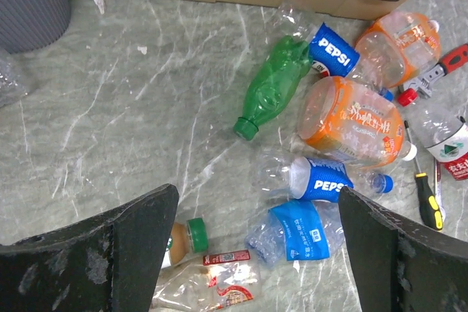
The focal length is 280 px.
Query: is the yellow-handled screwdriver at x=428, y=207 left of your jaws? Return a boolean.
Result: False
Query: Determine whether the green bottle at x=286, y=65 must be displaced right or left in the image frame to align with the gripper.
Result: Left
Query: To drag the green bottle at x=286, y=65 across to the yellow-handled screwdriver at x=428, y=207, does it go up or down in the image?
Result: Down
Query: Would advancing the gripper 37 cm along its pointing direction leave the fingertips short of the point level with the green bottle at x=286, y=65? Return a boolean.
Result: False
